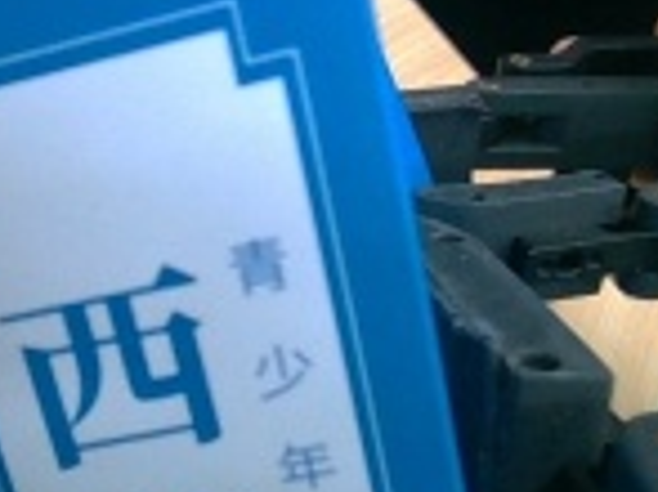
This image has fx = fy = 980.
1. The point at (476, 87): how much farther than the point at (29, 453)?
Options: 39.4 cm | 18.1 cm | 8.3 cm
18.1 cm
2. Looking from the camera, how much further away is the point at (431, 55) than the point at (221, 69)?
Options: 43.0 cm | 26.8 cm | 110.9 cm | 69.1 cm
43.0 cm
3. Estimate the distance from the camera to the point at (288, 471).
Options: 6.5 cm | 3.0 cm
6.5 cm
